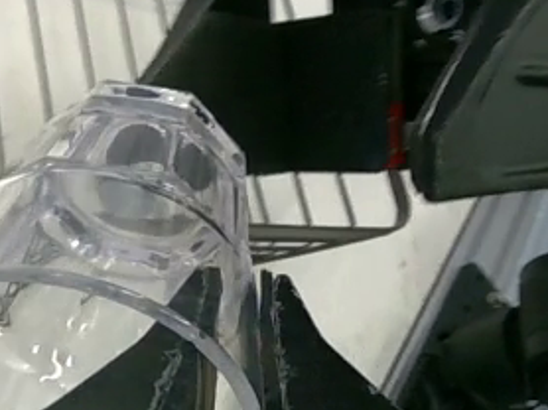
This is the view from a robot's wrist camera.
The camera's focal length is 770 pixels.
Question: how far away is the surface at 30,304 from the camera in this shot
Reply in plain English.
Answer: The surface at 30,304 sits about 137 mm away.

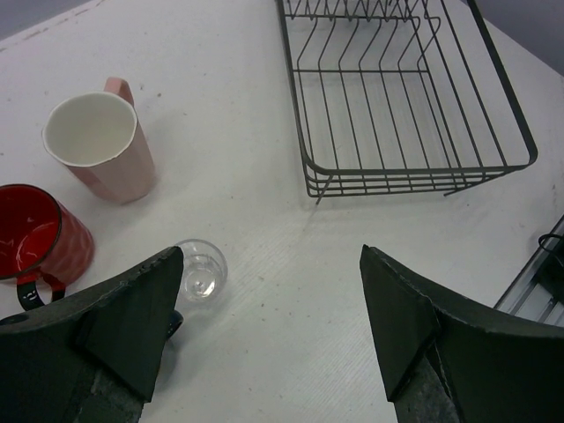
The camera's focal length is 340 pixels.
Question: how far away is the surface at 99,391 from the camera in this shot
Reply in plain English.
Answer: The surface at 99,391 sits about 86 mm away.

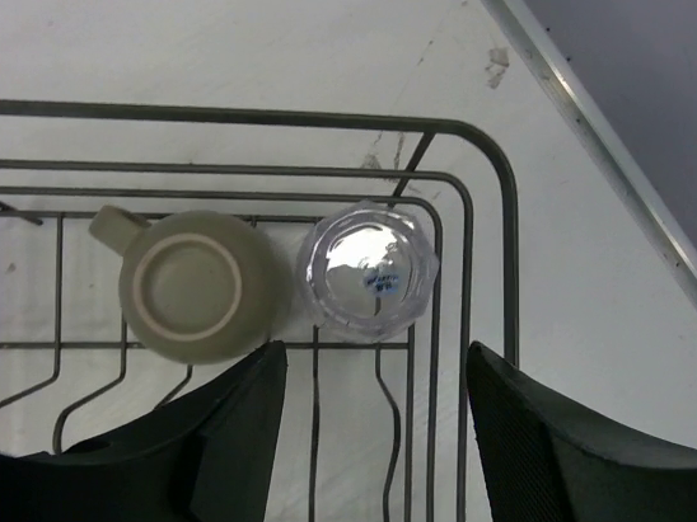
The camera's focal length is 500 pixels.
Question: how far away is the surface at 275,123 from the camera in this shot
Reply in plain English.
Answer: The surface at 275,123 sits about 157 mm away.

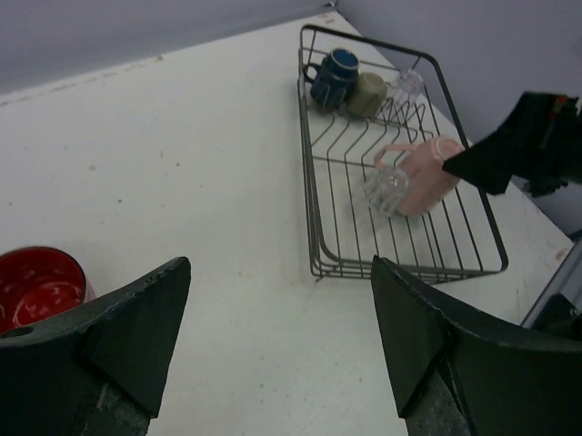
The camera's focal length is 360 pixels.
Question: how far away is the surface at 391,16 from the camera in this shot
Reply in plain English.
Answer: The surface at 391,16 sits about 770 mm away.

